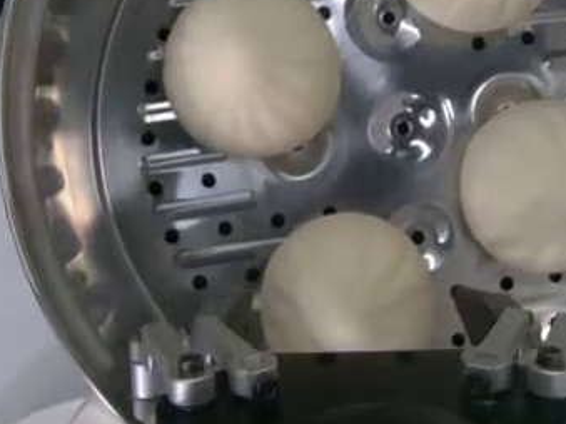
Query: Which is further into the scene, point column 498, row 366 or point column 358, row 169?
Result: point column 358, row 169
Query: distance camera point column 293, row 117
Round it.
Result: 23 cm
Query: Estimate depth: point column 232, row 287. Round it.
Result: 26 cm
